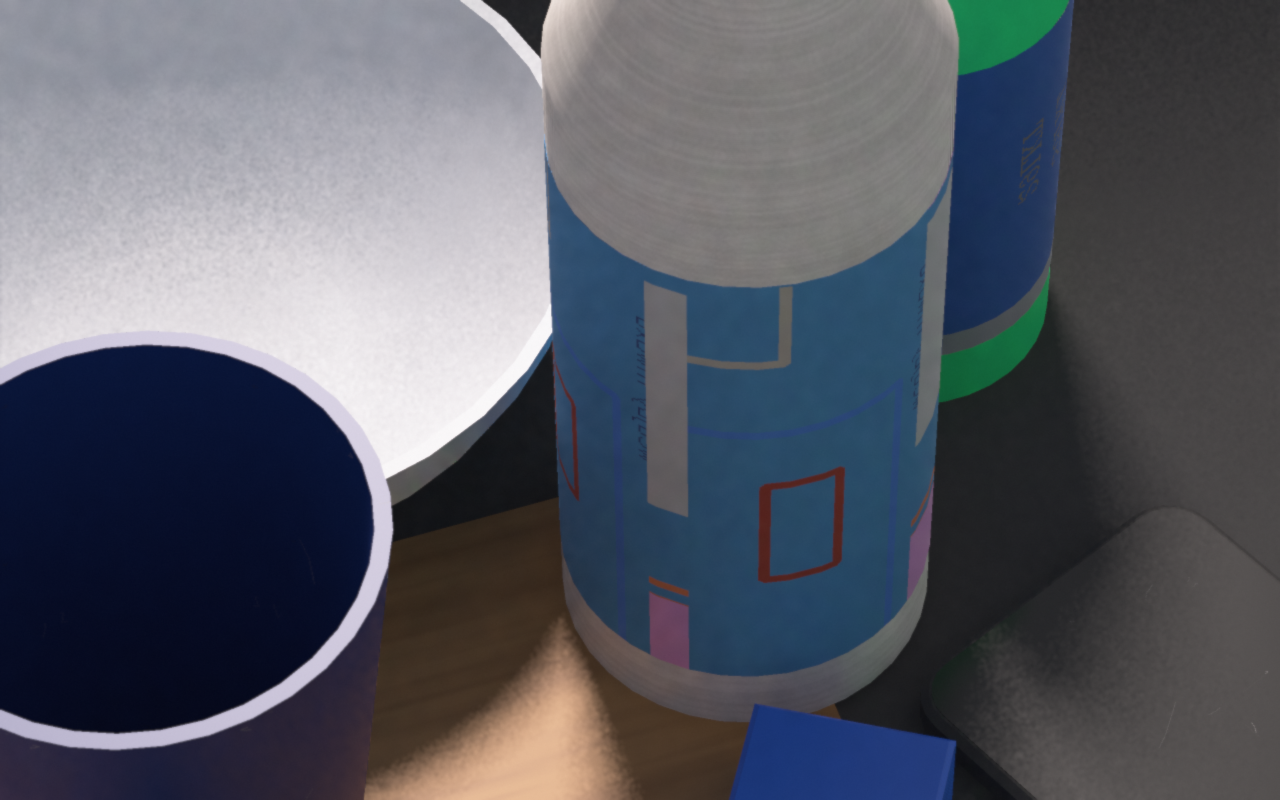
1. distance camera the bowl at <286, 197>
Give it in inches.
38.0
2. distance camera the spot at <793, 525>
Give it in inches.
33.2
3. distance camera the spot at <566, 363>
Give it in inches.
33.1
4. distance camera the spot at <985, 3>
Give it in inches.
33.6
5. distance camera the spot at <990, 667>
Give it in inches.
35.1
